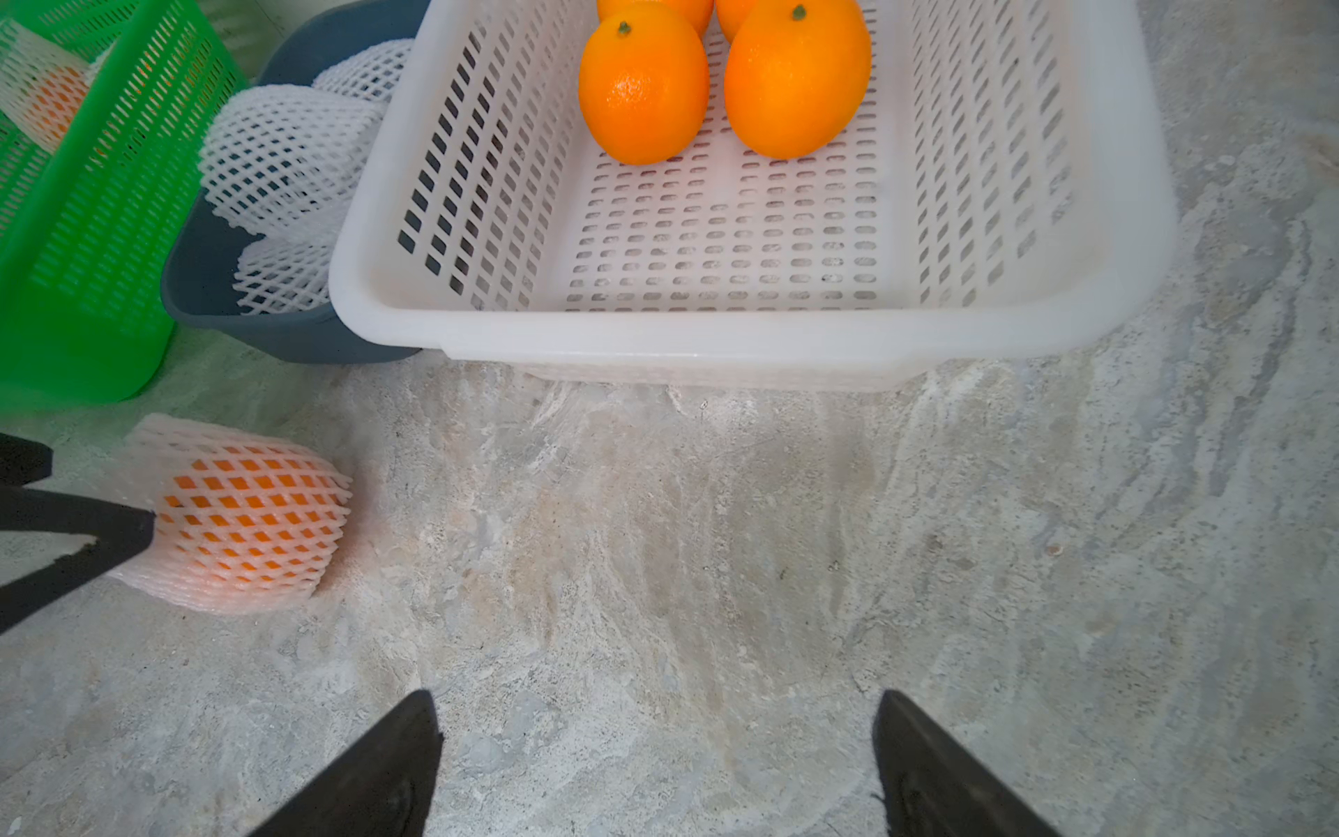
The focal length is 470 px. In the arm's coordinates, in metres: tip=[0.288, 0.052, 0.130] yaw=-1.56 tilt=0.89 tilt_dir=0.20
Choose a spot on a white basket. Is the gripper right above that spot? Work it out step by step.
White basket: pixel (973, 231)
Going straight down, the gripper lands at: (713, 685)
Offset right in the image ~ 0.116 m
Offset up in the image ~ 0.156 m
Image right, in the arm's axes = (cos(yaw), sin(yaw)) = (cos(-1.56), sin(-1.56)) = (0.011, -1.000)
Image up, in the arm's axes = (-sin(yaw), cos(yaw)) = (1.000, 0.011)
Move = offset right * image right + offset up * image up = 0.116 * (0.011, -1.000) + 0.156 * (1.000, 0.011) = (0.157, -0.114) m
Goal = tip + move = (0.288, 0.052) + (0.157, -0.114) = (0.445, -0.062) m
Distance to move = sqrt(0.157**2 + (-0.114)**2) = 0.194 m
Lined up (within 0.02 m)? 0.194 >= 0.02, so no
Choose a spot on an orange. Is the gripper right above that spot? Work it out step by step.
Orange: pixel (802, 50)
Going straight down, the gripper lands at: (713, 685)
Offset right in the image ~ 0.062 m
Offset up in the image ~ 0.265 m
Image right, in the arm's axes = (cos(yaw), sin(yaw)) = (cos(-1.56), sin(-1.56)) = (0.011, -1.000)
Image up, in the arm's axes = (-sin(yaw), cos(yaw)) = (1.000, 0.011)
Move = offset right * image right + offset up * image up = 0.062 * (0.011, -1.000) + 0.265 * (1.000, 0.011) = (0.266, -0.059) m
Goal = tip + move = (0.288, 0.052) + (0.266, -0.059) = (0.554, -0.007) m
Distance to move = sqrt(0.266**2 + (-0.059)**2) = 0.272 m
Lined up (within 0.02 m)? 0.272 >= 0.02, so no
